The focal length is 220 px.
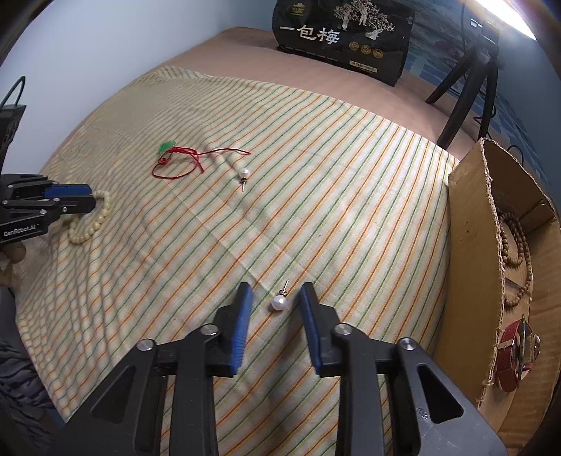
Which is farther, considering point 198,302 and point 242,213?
point 242,213

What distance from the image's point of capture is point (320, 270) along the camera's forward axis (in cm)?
12.8

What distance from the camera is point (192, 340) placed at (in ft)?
0.217

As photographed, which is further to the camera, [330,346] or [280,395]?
[280,395]

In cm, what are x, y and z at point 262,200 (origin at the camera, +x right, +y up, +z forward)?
(-1.0, 2.3, 15.0)

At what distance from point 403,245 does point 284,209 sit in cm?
8.8

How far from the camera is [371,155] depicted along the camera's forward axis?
0.169 metres

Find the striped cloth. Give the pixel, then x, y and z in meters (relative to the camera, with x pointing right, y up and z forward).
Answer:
[315,175], at (0.030, 0.044, 0.159)

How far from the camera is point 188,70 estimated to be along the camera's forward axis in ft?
0.859

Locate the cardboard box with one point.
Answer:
[466,246]

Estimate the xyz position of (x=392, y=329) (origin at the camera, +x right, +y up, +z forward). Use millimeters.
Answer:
(72, -59, 109)

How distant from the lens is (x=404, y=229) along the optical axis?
13.8cm

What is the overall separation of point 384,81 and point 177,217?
1.152 ft

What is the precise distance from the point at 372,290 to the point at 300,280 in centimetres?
4.6

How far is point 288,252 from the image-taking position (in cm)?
13.4

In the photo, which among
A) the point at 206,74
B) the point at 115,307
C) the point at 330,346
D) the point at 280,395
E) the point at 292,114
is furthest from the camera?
the point at 206,74

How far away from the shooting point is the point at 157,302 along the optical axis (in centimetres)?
12.2

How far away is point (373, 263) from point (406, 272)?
0.025m

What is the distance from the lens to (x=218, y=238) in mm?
139
